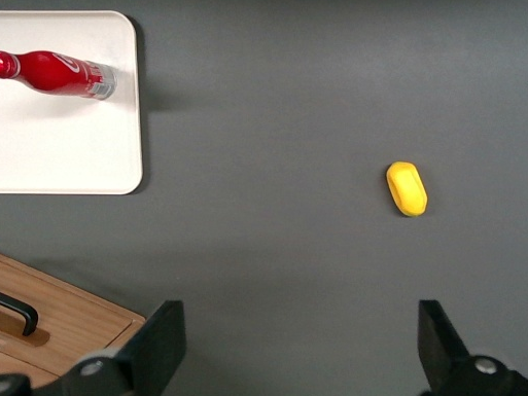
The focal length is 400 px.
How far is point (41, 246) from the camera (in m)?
0.599
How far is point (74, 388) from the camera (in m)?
0.089
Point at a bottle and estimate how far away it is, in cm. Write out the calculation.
Position in the image: (55, 72)
Endpoints: (45, 93), (55, 52)
Span in the image = √((55 - 45)² + (93 - 52)²) = 42 px
Physical span ≈ 5.1 cm
Depth = focal length × physical span / span in the image = 400 × 5.1 / 42 = 48.6 cm
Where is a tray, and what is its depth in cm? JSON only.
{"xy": [70, 146], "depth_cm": 58.1}
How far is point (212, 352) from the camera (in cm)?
61.9
